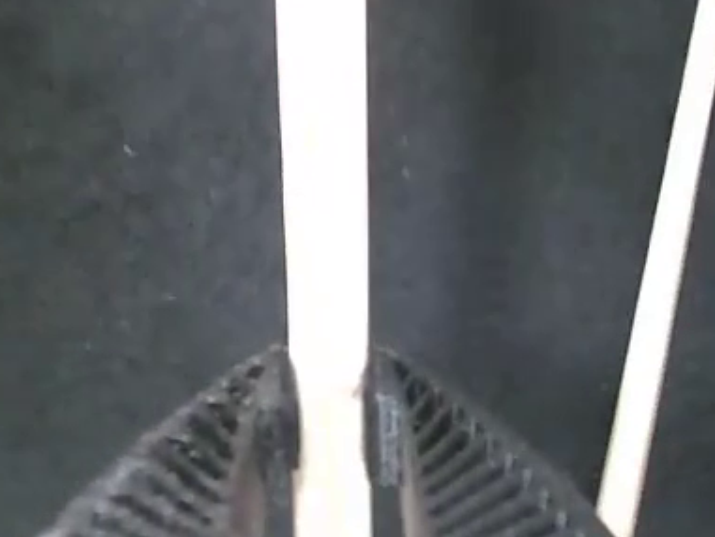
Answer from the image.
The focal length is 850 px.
Operator: Camera-wise, the point at (196,500) or the point at (241,169), which is closer? Tell me briefly.
Robot: The point at (196,500), by the look of it.
Operator: For this image, determine the depth of the point at (567,233). Tell me briefly.
Robot: Roughly 165 mm from the viewpoint.
Operator: i need the depth for the point at (577,460)
Tell me briefly.
Robot: Close to 165 mm.
Operator: What is the depth value of the point at (563,184)? Tell me briefly.
Robot: About 165 mm from the camera.
Operator: How far does the point at (4,49) lie from the point of view of this shot? Tell me briefly.
Robot: Estimated at 162 mm.
Operator: Is the point at (684,273) less than 70 mm away from where the picture was taken? (yes/no)
Robot: no
